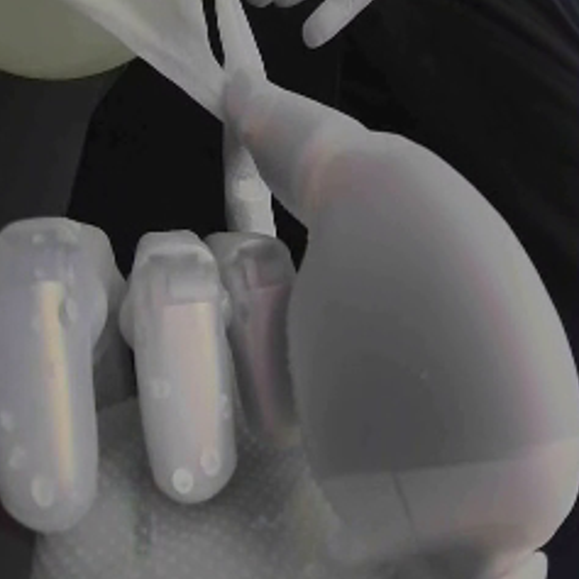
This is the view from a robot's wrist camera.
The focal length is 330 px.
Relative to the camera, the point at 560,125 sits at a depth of 0.70 metres.
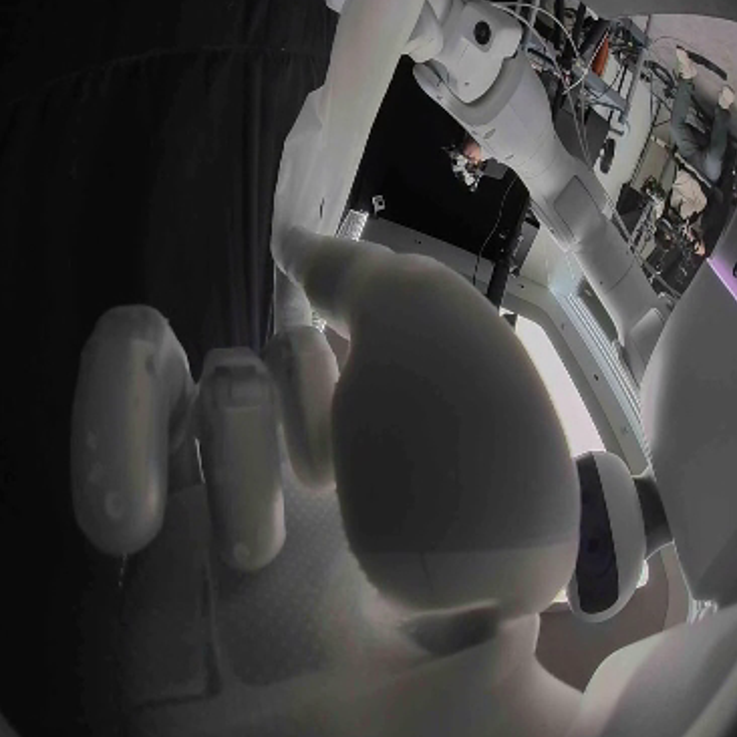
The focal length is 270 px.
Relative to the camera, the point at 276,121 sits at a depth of 0.82 metres.
